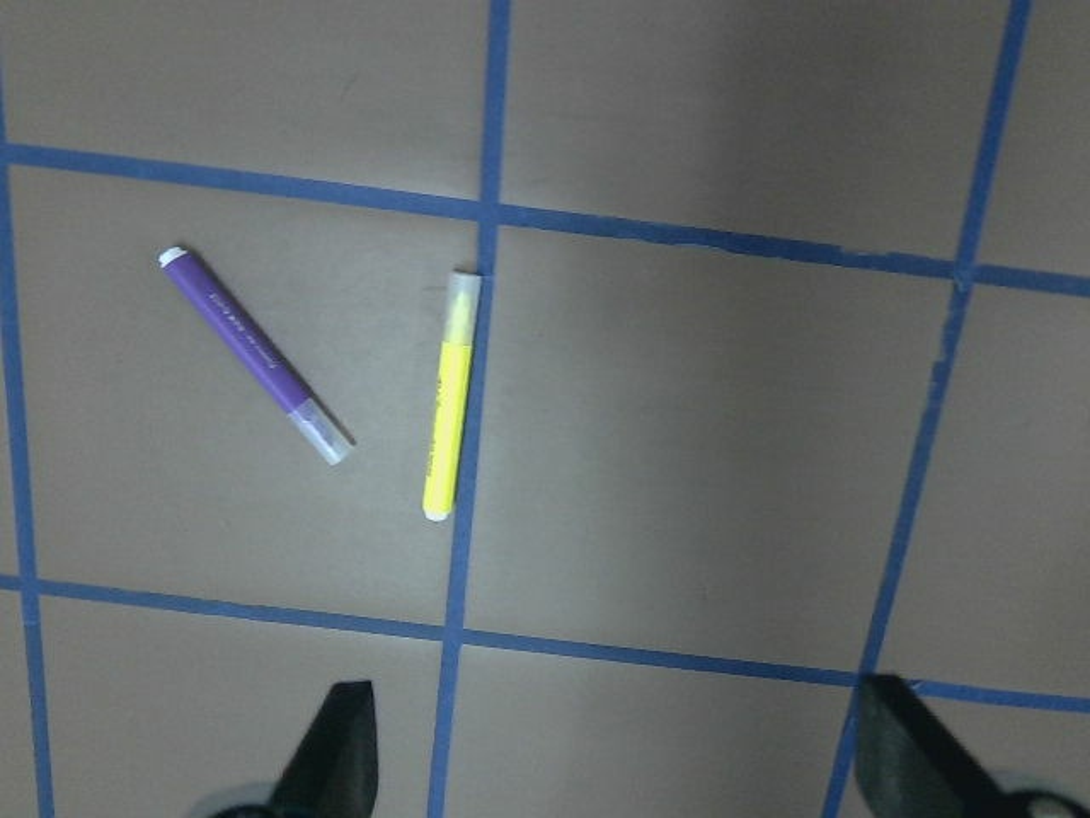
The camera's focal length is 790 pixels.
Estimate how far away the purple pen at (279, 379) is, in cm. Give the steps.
Physical span ~ 13.4 cm
Opposite edges: (169, 249), (344, 456)
Apparent span = sqrt((344 - 169)**2 + (456 - 249)**2) = 271 px
Depth = focal length * physical span / apparent span = 790 * 13.4 / 271 = 39.1 cm
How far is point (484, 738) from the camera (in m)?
0.478
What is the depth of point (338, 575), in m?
0.447
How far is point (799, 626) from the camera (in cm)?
45.6
